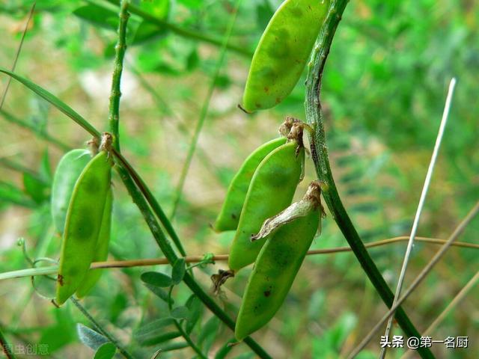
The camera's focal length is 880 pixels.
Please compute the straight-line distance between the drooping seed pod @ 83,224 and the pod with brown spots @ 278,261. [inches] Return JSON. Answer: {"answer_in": 1.2}
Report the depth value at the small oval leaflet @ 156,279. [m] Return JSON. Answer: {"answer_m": 0.147}
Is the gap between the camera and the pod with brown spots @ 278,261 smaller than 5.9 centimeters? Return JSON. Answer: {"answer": false}
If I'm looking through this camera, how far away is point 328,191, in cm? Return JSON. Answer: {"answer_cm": 13.4}
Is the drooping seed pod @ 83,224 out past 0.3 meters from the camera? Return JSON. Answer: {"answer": false}
